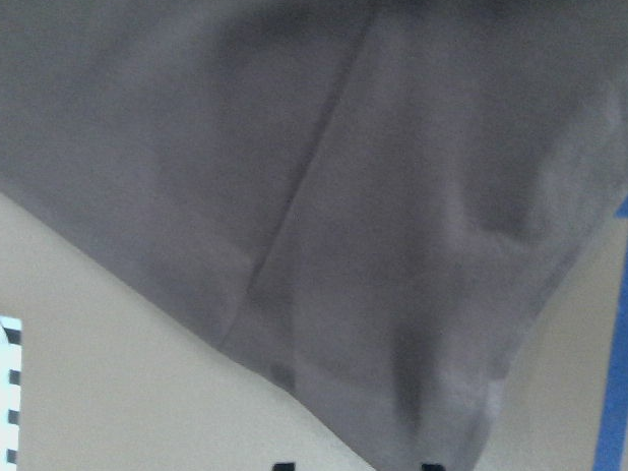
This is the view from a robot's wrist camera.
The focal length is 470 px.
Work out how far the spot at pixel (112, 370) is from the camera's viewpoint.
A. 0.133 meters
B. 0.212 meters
B.
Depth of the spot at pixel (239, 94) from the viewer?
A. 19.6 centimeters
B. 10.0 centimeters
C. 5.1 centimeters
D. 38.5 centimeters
A.
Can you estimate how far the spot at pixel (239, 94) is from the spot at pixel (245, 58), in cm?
1.5 centimeters
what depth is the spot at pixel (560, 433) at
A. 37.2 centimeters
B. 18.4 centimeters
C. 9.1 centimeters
B.
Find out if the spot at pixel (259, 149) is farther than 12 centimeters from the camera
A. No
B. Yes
B.
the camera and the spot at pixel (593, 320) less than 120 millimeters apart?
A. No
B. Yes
A.
